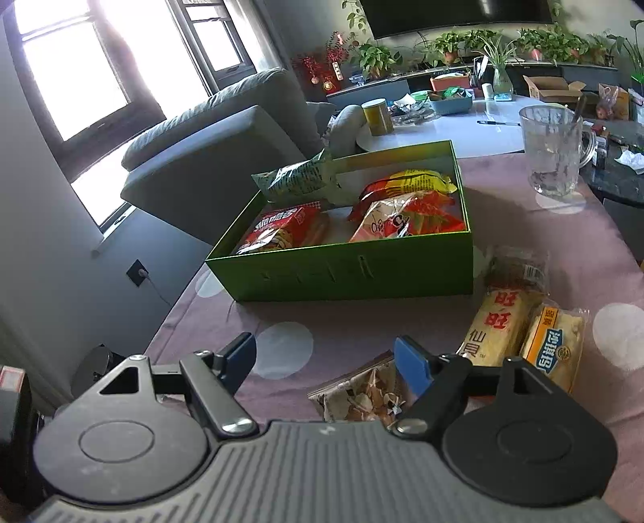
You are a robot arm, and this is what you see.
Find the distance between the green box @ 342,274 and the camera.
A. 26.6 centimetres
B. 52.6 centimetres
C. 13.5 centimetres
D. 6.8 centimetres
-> A. 26.6 centimetres
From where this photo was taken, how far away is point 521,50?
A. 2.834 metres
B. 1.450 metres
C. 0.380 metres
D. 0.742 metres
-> B. 1.450 metres
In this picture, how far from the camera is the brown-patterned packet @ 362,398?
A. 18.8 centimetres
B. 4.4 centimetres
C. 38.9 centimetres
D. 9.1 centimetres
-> A. 18.8 centimetres
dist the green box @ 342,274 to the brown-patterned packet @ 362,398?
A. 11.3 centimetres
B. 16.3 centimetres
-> A. 11.3 centimetres
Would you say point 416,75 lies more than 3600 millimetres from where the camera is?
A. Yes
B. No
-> B. No
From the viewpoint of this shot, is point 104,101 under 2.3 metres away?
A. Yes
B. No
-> A. Yes
